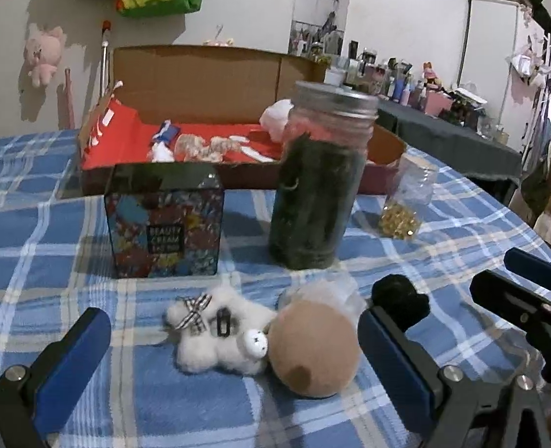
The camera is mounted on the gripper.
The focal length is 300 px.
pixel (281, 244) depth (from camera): 220 mm
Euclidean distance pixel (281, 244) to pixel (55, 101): 1334 mm
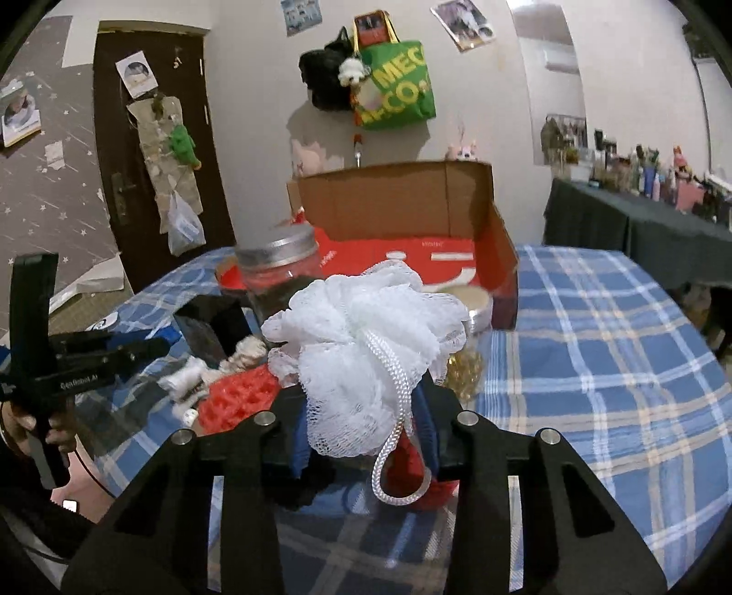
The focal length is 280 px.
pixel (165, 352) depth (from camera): 200 mm
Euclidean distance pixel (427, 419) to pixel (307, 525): 118 mm
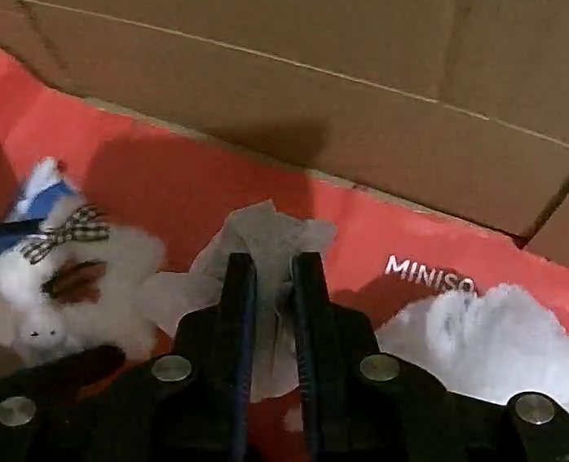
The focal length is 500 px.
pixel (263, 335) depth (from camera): 130 mm
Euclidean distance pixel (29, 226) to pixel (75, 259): 21 mm
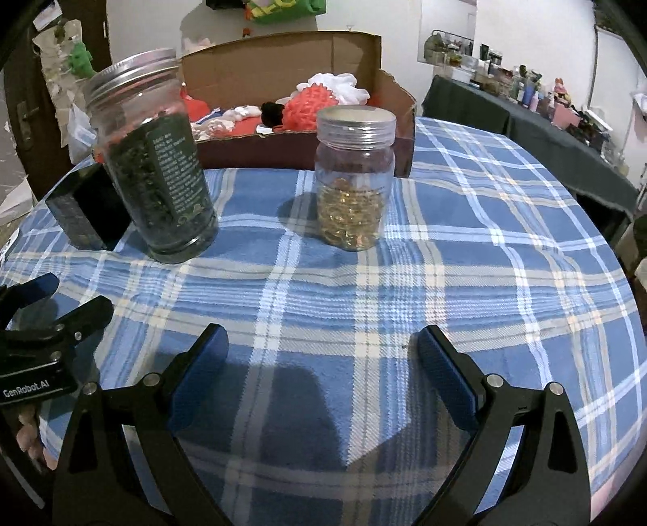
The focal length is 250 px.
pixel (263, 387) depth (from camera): 97 mm
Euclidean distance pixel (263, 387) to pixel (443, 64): 1380 mm
